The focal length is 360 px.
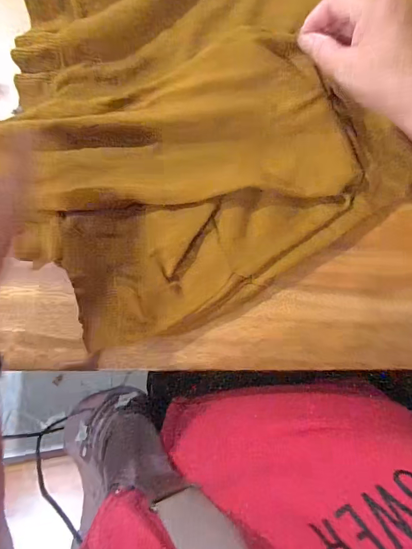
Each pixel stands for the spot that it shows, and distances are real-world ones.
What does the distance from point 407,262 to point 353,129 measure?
131mm

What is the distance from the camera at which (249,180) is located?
320mm

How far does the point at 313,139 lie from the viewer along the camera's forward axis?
311 mm

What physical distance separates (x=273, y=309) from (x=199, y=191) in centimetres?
12.5

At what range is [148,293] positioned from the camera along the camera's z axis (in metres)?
0.32

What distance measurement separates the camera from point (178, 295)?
32.0cm

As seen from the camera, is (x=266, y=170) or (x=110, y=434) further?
(x=110, y=434)

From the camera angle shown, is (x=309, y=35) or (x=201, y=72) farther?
(x=201, y=72)

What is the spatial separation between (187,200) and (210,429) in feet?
0.70

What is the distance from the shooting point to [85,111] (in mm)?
334

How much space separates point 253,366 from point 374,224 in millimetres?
170

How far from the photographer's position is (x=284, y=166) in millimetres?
316

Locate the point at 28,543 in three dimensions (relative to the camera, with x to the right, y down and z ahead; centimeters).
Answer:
(-22.7, 34.7, 50.0)

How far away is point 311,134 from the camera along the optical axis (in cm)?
31.1

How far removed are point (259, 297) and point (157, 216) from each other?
117 mm

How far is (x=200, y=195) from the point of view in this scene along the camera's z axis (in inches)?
12.73

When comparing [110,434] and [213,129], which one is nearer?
[213,129]

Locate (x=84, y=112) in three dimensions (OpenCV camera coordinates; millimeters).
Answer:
(-108, -148, 331)

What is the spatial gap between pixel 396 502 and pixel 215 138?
0.30 meters

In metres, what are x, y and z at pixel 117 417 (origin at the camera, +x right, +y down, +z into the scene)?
(-0.094, 0.157, 0.411)

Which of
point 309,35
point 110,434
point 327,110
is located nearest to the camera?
point 309,35

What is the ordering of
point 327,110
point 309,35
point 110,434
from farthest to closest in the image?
point 110,434 → point 327,110 → point 309,35

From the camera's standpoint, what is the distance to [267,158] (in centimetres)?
31.8
